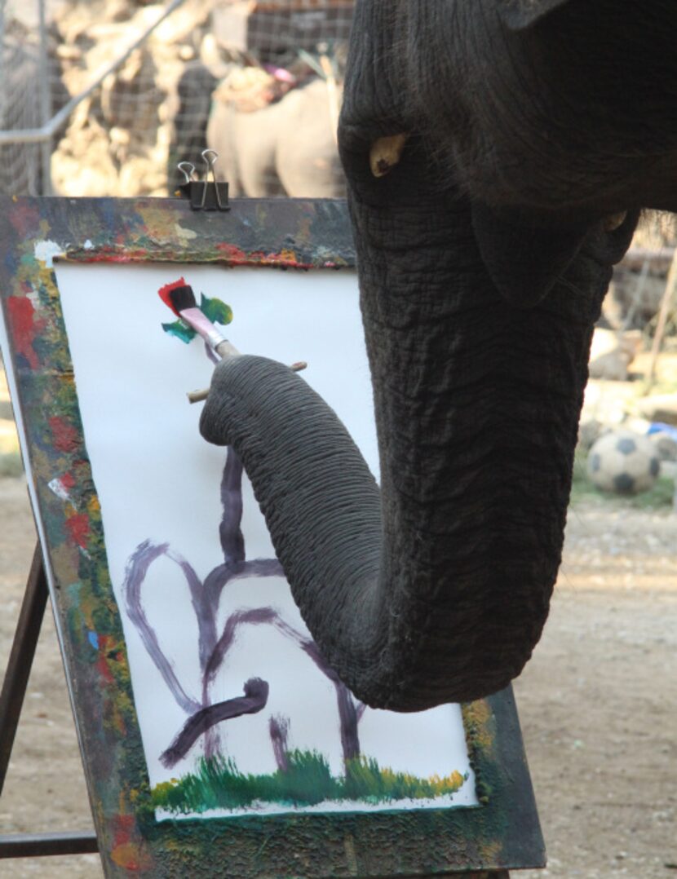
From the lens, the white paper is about 2.87 metres away.
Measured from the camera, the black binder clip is 2.99 metres away.
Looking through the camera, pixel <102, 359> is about 2.89 metres away.
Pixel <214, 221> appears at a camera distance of 3.01 metres.
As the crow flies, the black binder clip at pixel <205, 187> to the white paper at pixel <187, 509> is 0.46 metres.
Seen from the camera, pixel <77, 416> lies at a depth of 2.82 metres.
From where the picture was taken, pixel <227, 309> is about 2.99 metres away.
